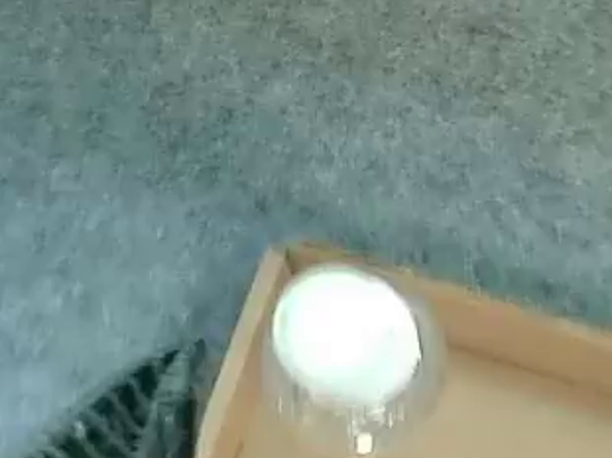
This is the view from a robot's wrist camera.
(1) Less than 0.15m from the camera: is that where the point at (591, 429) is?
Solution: no
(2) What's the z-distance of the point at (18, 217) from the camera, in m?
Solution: ~0.29m
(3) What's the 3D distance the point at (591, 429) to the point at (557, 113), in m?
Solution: ~0.10m
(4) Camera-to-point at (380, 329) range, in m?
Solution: ~0.13m
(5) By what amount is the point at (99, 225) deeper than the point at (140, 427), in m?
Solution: ~0.18m
